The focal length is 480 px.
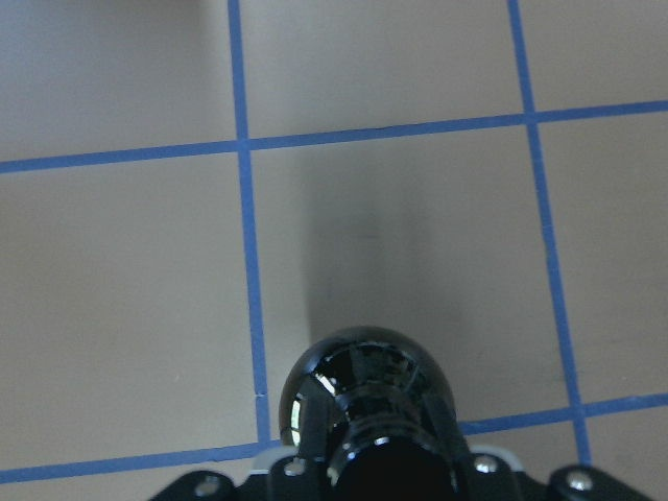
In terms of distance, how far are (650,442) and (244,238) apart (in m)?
0.359

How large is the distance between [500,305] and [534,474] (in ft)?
0.432

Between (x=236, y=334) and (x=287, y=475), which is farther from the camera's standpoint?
(x=236, y=334)

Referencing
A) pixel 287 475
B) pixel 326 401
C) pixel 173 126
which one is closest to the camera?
pixel 287 475

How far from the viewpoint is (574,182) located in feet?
1.324

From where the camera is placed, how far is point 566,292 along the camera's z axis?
0.391 metres

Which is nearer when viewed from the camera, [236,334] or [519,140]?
[236,334]

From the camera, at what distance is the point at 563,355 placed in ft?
1.262

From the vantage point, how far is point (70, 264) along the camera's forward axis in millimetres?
382

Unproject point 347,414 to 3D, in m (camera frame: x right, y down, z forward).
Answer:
(0.003, 0.057, 0.168)

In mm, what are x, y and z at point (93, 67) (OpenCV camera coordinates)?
(-205, -153, 403)

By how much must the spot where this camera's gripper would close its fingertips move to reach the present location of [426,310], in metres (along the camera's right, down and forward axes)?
(0.058, -0.010, 0.225)

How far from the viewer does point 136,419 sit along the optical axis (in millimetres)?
368

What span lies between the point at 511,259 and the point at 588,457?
0.164 meters

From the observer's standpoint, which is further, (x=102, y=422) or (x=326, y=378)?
(x=102, y=422)

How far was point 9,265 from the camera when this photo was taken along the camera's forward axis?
1.247 ft

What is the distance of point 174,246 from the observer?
0.386 metres

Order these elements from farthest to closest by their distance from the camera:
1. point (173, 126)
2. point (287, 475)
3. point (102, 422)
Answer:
point (173, 126) → point (102, 422) → point (287, 475)

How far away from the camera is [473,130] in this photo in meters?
0.407

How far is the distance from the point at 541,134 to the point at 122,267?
14.22 inches

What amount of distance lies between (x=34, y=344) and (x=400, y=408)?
1.076ft

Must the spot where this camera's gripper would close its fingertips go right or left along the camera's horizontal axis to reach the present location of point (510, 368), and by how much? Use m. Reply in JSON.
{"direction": "right", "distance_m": 0.124}

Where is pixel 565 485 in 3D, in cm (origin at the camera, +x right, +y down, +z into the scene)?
(4.9, 5.1, 10.4)

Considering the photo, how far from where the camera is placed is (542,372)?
382mm

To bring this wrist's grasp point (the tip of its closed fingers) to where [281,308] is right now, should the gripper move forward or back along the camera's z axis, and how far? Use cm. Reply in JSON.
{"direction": "forward", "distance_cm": 22.2}

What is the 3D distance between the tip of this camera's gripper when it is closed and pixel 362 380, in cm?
3.0

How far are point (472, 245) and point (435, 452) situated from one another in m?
0.285
